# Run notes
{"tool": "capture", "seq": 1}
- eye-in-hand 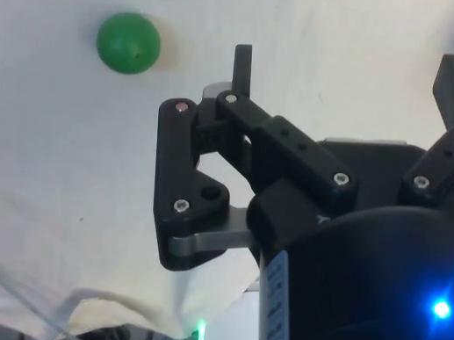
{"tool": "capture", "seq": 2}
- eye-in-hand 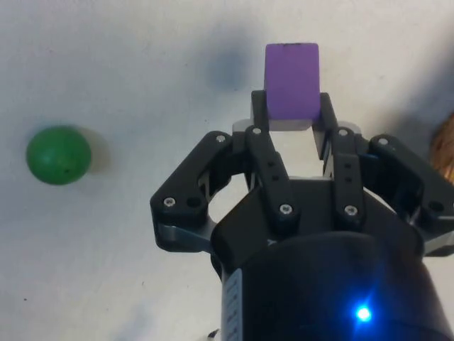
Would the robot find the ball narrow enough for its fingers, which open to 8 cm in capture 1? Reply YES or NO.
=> YES.
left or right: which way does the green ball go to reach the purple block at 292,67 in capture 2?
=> Right.
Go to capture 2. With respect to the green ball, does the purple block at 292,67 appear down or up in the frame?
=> Up.
